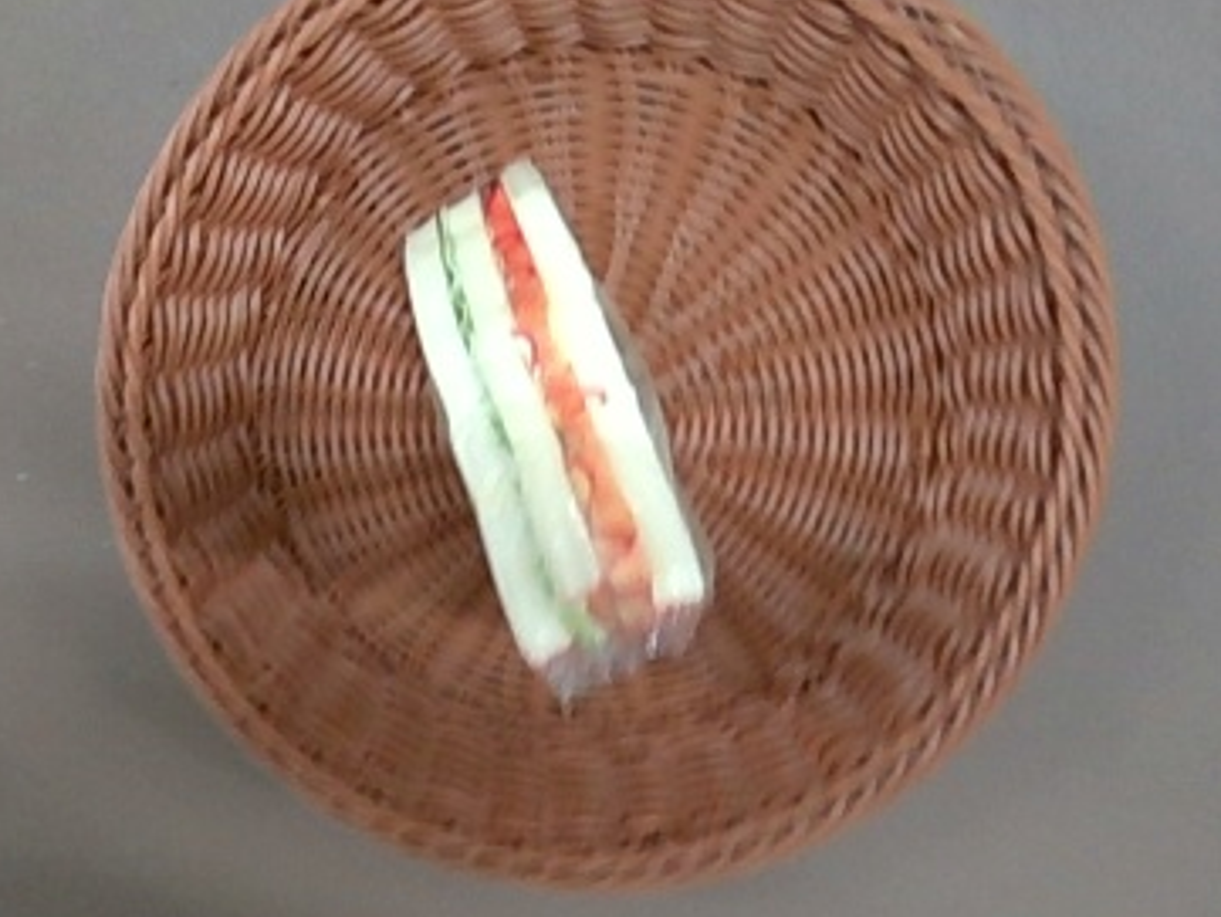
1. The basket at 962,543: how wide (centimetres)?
I'd estimate 28.9 centimetres.
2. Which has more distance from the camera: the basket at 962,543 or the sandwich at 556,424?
The basket is farther.
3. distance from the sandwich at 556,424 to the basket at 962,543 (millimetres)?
148 millimetres or so.
